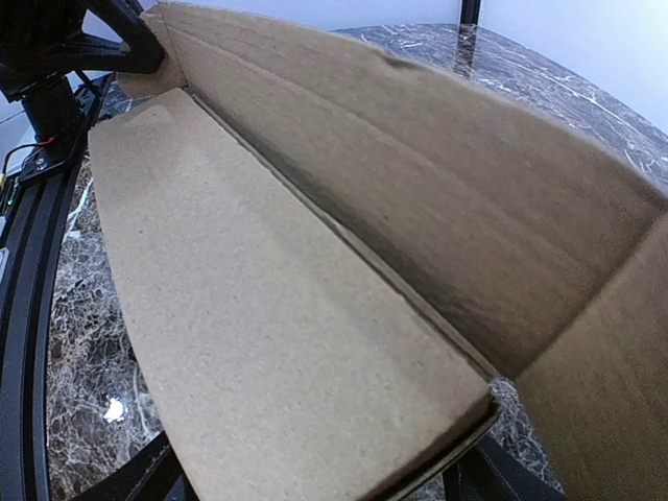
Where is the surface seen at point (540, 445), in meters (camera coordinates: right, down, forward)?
(0.097, 0.087, 0.124)

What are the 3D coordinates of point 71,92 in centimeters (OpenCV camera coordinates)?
(-29.3, -18.4, 31.5)

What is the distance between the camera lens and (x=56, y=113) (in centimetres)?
30.3

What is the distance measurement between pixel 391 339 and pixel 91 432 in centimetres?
16.0

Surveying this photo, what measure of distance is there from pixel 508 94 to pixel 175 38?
374 mm

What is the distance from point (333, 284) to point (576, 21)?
2.216ft

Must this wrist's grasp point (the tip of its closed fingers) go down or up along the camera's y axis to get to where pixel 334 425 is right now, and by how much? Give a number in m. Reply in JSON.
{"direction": "up", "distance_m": 0.023}

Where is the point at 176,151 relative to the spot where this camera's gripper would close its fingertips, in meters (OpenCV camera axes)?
(-0.050, -0.086, 0.018)

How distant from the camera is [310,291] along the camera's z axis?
0.237 feet

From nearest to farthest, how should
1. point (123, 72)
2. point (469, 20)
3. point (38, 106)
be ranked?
point (123, 72), point (38, 106), point (469, 20)

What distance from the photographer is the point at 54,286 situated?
19.1 centimetres

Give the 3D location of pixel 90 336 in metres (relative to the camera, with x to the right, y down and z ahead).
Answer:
(-0.132, 0.048, 0.168)

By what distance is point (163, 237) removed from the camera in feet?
0.285

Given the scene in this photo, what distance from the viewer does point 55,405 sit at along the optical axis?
5.50 inches

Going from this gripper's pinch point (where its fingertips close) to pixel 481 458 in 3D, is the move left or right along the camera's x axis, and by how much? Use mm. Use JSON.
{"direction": "right", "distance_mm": 35}

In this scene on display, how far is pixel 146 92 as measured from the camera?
15.1 cm

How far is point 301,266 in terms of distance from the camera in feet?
0.251

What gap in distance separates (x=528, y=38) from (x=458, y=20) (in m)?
0.186

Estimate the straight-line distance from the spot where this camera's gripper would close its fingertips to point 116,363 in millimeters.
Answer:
126

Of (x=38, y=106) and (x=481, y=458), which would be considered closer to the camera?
(x=481, y=458)

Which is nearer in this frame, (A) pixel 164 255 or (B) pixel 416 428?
(B) pixel 416 428

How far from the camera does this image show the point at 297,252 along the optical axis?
3.10 inches

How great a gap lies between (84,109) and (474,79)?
493 millimetres

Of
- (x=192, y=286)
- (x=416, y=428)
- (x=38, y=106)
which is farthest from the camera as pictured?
(x=38, y=106)

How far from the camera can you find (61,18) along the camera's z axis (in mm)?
116

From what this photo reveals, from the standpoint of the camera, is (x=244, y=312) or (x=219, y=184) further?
(x=219, y=184)

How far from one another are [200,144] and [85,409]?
143mm
